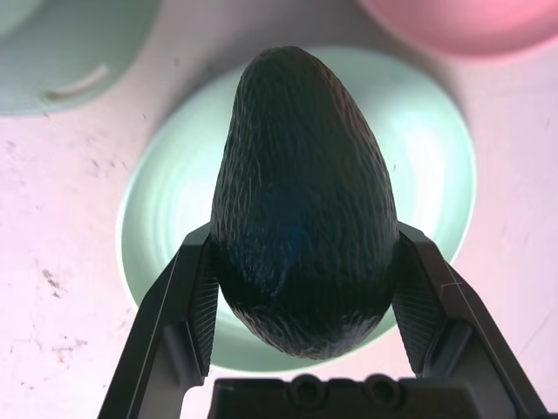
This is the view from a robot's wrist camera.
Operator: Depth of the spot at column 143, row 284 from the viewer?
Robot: approx. 7.3 inches
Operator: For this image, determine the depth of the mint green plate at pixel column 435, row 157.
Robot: approx. 7.0 inches
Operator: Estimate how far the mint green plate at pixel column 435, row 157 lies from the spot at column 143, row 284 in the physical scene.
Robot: approx. 6.7 inches
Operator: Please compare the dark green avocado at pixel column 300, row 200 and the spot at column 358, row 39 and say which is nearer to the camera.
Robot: the dark green avocado at pixel column 300, row 200
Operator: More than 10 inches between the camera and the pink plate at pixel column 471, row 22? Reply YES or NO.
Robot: NO
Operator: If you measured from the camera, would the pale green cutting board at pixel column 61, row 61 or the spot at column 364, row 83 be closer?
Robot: the pale green cutting board at pixel column 61, row 61
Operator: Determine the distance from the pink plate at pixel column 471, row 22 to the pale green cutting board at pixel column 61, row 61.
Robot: approx. 6.9 inches
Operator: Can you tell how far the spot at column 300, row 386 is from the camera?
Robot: approx. 2.4 inches
